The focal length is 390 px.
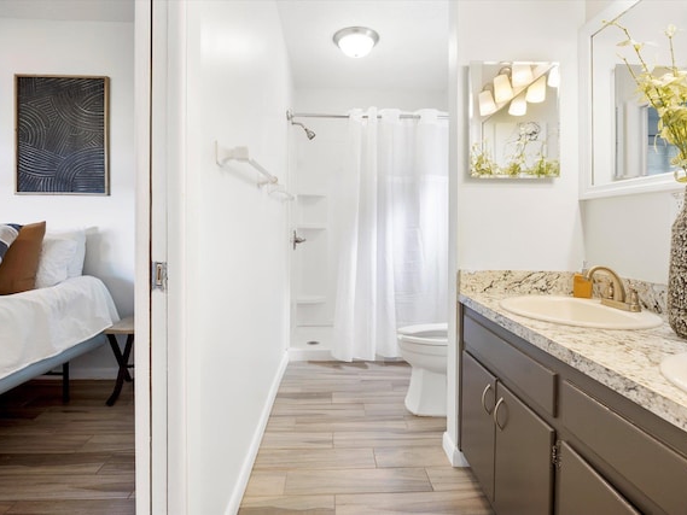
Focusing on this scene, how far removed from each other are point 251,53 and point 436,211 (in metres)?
1.79

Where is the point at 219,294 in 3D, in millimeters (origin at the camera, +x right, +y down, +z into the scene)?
(-386, 116, 1238)

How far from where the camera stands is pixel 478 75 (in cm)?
168

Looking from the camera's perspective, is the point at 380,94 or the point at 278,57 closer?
the point at 278,57

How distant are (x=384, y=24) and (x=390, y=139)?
0.79 m

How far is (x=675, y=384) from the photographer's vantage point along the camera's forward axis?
2.07 ft

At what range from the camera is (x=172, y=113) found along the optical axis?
96 cm

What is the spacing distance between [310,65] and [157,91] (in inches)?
93.1

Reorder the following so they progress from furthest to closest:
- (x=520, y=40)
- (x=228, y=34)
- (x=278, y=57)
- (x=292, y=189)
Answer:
(x=292, y=189)
(x=278, y=57)
(x=520, y=40)
(x=228, y=34)

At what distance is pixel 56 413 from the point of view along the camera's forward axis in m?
2.27

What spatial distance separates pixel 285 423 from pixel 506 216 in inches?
60.7

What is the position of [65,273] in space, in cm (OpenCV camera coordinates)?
(-167, 9, 242)

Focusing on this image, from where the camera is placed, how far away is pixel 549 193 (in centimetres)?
171

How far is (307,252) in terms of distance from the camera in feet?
11.5

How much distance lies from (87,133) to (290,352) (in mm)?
2081

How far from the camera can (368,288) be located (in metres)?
3.00

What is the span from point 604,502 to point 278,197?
2149 millimetres

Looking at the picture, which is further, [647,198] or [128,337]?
[128,337]

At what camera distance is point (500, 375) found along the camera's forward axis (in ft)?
4.20

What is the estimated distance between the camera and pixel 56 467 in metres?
1.75

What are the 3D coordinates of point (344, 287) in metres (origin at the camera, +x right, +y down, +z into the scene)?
(0.01, 0.23, 3.00)

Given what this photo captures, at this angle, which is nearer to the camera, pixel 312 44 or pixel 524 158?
pixel 524 158

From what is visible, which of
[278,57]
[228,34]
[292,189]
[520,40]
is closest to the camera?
[228,34]
